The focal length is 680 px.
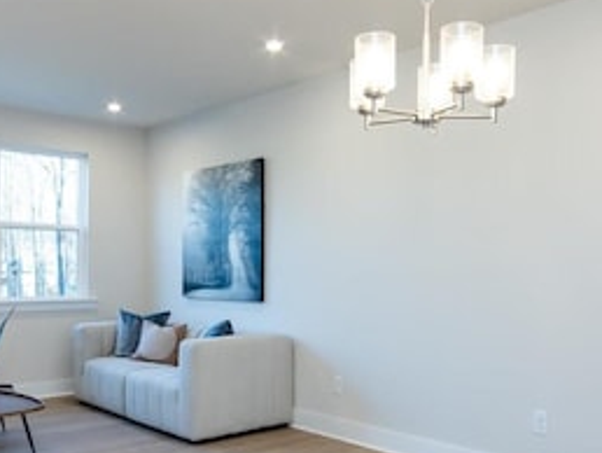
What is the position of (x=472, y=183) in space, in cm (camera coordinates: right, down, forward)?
(101, -25, 405)

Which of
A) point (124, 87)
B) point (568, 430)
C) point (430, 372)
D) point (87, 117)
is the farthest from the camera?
point (87, 117)

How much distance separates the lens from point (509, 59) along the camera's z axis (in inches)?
86.4

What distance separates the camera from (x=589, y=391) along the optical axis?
11.4 feet

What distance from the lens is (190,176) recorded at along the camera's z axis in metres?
6.23

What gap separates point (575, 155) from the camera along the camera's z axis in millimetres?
3619

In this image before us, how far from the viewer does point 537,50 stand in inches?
150

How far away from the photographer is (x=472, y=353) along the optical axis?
3990 mm

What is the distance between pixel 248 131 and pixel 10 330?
2.76 m

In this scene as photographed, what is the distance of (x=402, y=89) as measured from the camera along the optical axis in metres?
4.56

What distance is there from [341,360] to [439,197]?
1385 mm

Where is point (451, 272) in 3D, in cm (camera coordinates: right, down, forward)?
(91, 28, 412)

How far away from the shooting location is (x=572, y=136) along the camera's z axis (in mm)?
3632

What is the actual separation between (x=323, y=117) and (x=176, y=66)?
3.66ft

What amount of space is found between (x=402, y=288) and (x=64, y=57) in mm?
2757

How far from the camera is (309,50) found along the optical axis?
449 cm

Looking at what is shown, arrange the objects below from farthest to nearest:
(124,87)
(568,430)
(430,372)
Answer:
(124,87), (430,372), (568,430)

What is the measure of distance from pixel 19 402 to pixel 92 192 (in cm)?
269

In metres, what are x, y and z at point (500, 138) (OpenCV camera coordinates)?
(1.14, -0.49, 3.93)

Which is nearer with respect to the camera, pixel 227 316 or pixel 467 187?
pixel 467 187

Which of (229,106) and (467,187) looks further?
(229,106)

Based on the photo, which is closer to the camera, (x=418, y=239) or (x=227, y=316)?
(x=418, y=239)

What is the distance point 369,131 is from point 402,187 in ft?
1.64
